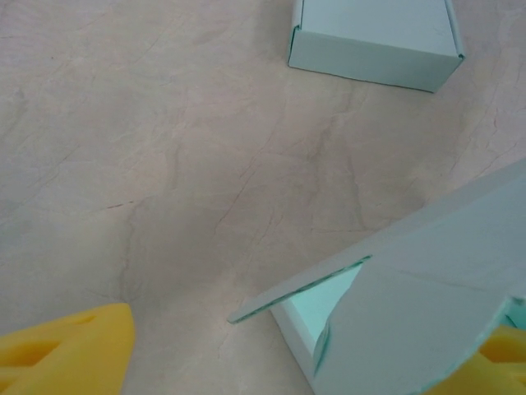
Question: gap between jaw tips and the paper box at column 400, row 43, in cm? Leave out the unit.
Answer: 28.3

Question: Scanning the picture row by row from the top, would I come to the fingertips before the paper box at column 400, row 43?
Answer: no

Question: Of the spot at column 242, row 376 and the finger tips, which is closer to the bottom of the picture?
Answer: the spot at column 242, row 376

